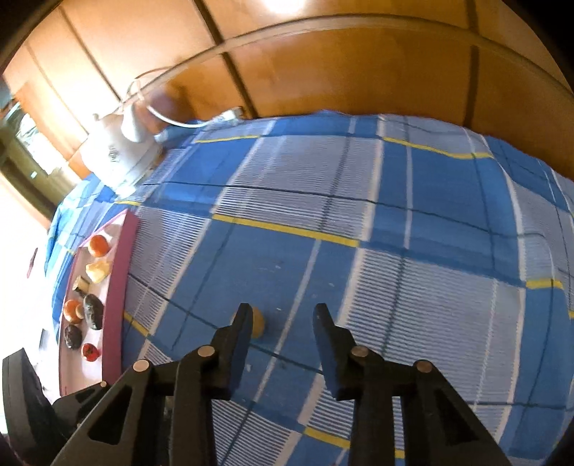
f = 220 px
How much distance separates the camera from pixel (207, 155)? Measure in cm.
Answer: 32.5 cm or so.
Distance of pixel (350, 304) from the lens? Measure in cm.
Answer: Looks like 15.9 cm.
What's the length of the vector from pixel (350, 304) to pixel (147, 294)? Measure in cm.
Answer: About 22.0 cm apart.
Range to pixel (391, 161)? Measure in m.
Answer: Close to 0.212 m.
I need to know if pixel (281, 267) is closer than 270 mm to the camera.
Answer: yes
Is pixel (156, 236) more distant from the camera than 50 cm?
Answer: no
